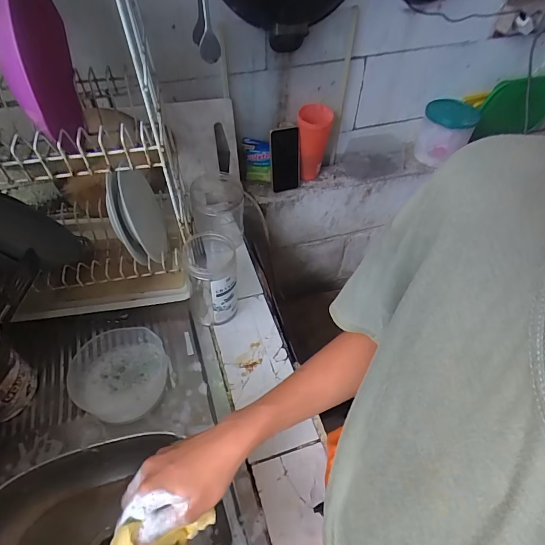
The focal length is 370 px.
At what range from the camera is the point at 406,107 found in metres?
1.053

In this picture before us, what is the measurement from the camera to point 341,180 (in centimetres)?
104.1

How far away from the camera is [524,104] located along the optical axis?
104.7 cm

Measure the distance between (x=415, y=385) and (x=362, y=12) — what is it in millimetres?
893

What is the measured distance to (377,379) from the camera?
0.868ft

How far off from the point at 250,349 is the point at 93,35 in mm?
679

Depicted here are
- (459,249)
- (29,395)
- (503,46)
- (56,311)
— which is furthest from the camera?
(503,46)

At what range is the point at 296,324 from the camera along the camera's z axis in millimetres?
1103

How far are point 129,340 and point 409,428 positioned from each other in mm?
569

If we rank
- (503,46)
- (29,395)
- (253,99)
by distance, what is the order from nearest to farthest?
(29,395) → (253,99) → (503,46)

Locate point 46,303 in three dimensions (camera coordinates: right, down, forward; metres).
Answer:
(-0.427, 0.058, 0.694)

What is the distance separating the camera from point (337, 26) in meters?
0.817

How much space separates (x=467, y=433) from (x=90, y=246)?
0.786 metres

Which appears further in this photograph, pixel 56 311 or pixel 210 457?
pixel 56 311

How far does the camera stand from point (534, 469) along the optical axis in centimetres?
14.9

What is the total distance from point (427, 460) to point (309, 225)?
3.109 ft

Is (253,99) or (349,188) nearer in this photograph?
(253,99)

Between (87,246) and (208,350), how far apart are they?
356 millimetres

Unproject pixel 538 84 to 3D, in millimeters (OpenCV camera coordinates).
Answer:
(757, -533, 1041)

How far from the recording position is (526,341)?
6.54 inches

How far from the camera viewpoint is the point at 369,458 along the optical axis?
10.42 inches

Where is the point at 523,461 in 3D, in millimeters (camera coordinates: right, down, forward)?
(105, 79, 154)
